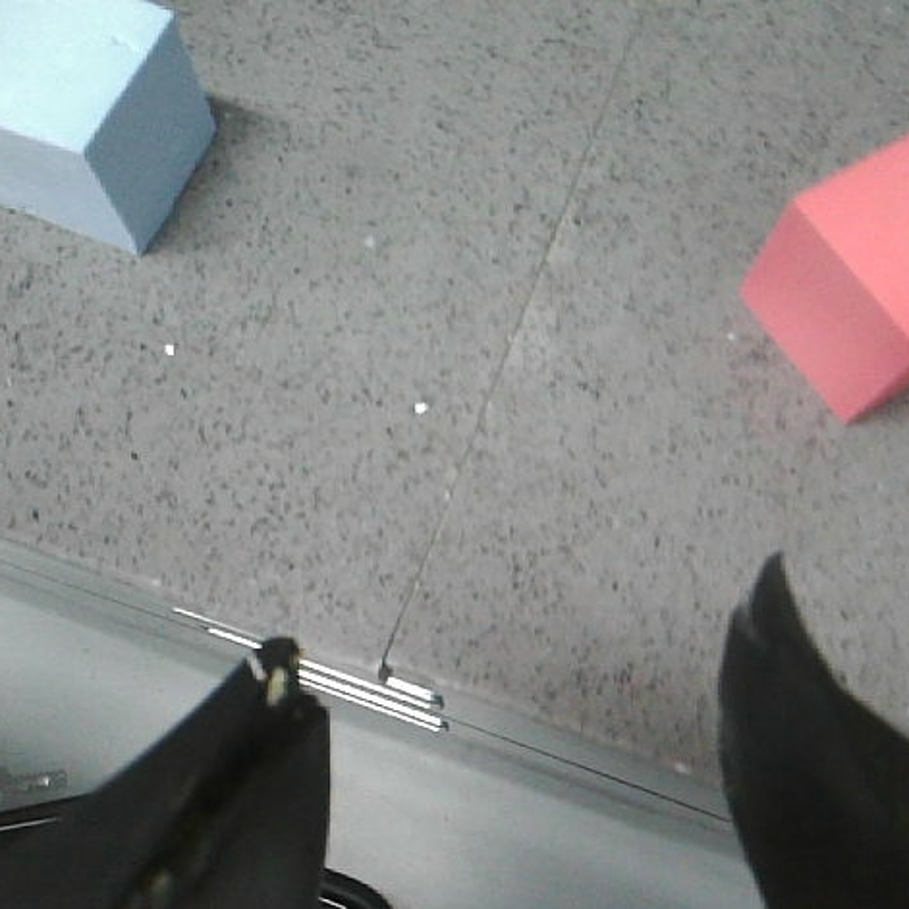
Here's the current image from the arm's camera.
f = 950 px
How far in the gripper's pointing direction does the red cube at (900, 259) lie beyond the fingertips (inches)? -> 7.3 inches
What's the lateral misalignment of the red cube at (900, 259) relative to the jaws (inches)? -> 4.5 inches right
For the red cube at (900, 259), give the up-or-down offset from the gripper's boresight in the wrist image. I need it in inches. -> 0.9 inches up
